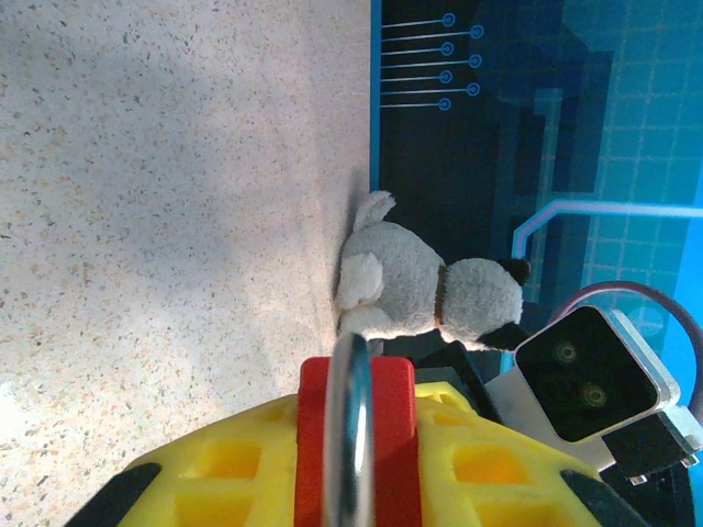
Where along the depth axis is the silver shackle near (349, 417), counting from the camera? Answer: approx. 6.4 cm
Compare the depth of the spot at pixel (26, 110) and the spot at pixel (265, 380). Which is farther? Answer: the spot at pixel (265, 380)
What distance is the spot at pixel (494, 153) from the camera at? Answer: approx. 60.4 cm
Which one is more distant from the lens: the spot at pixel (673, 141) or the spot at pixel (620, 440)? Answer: the spot at pixel (673, 141)
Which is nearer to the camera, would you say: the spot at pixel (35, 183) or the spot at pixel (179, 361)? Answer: the spot at pixel (35, 183)
